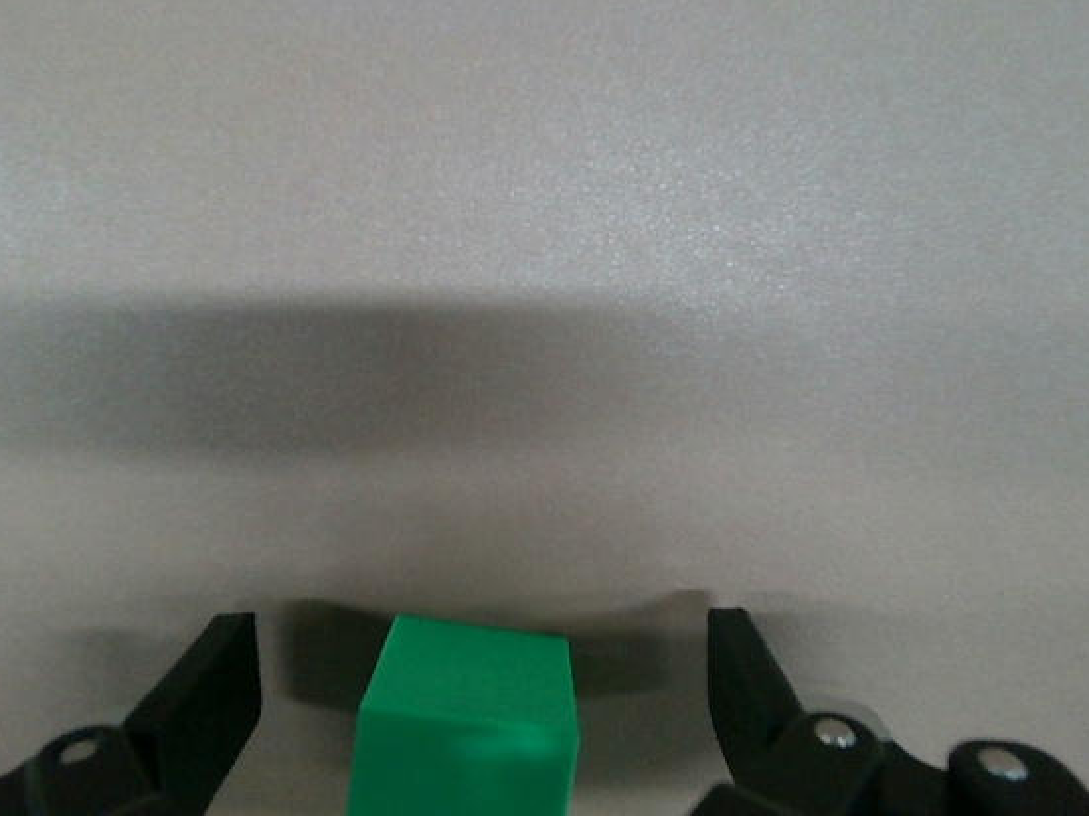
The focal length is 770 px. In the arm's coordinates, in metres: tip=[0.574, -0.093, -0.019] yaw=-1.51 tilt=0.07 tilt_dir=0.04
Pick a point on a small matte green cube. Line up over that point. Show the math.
Small matte green cube: at (471, 708)
Where the gripper would land: (484, 623)
Offset right in the picture: about 0.000 m
Offset up in the picture: about 0.001 m
Picture right, in the arm's axes = (cos(yaw), sin(yaw)) = (cos(-1.51), sin(-1.51)) = (0.061, -0.998)
Picture up, in the arm's axes = (-sin(yaw), cos(yaw)) = (0.998, 0.061)
Move = offset right * picture right + offset up * picture up = 0.000 * (0.061, -0.998) + 0.001 * (0.998, 0.061) = (0.001, 0.000) m
Goal = tip + move = (0.574, -0.093) + (0.001, 0.000) = (0.575, -0.093) m
Distance to move = sqrt(0.001^2 + 0.000^2) = 0.001 m
Lined up before moving (within 0.02 m)? 0.001 < 0.02, so yes
